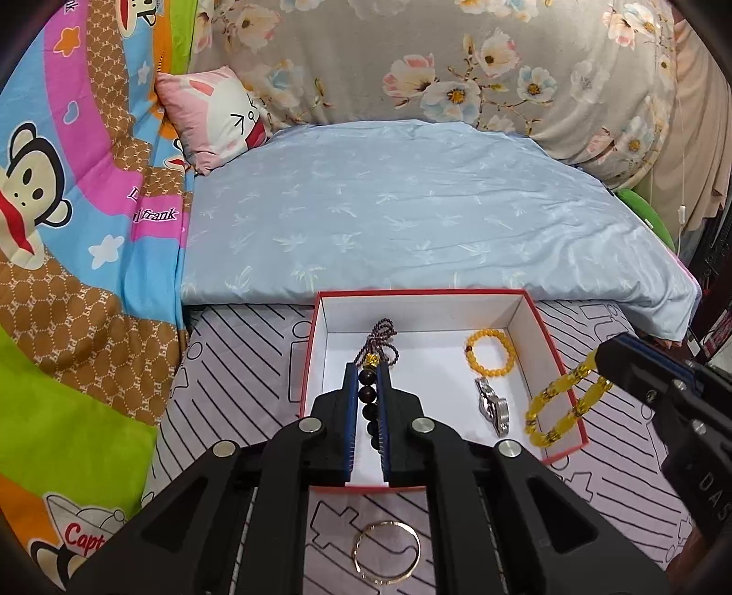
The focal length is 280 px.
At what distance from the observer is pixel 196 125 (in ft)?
1.786

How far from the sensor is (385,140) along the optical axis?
76.4 cm

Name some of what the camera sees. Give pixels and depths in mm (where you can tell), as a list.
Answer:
- red box [540,352]: 246 mm
- dark bead bracelet [370,408]
- thin gold bangle [387,552]

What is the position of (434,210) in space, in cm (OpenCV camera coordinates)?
(11.6, -14.8, 45.5)

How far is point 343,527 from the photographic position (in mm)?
173

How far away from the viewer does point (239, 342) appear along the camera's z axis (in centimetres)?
30.7

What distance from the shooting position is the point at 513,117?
2.636 feet

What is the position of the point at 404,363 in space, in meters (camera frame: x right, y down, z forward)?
(0.040, 0.070, 0.290)

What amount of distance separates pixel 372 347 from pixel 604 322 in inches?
14.19

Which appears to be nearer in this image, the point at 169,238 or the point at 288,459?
the point at 288,459

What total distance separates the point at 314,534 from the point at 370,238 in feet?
1.185

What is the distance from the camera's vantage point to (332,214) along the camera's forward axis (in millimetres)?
436

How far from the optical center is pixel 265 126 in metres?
0.816

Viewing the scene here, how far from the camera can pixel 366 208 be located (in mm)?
454

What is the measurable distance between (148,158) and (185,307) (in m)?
0.370

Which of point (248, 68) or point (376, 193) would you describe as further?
point (248, 68)

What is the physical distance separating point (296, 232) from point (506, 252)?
0.311 m

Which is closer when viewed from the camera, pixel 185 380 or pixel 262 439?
pixel 262 439
